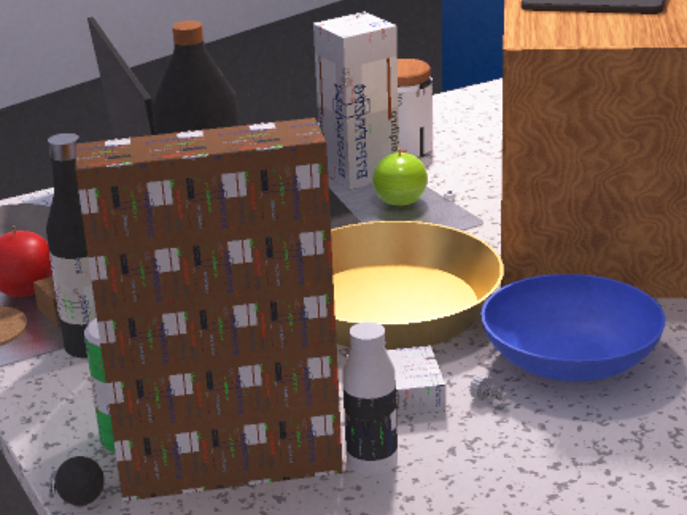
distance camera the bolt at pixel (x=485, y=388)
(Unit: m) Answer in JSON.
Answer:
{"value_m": 1.3}
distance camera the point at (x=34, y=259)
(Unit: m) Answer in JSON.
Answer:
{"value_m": 1.5}
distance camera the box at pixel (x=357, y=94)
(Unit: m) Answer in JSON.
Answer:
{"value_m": 1.7}
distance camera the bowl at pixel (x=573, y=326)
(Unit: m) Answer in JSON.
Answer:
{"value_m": 1.4}
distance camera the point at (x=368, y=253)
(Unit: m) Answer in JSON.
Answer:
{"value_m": 1.6}
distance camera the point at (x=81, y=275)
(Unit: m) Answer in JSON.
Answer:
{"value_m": 1.4}
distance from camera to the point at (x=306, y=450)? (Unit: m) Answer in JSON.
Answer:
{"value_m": 1.2}
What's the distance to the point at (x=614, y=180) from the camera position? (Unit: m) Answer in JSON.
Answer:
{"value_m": 1.4}
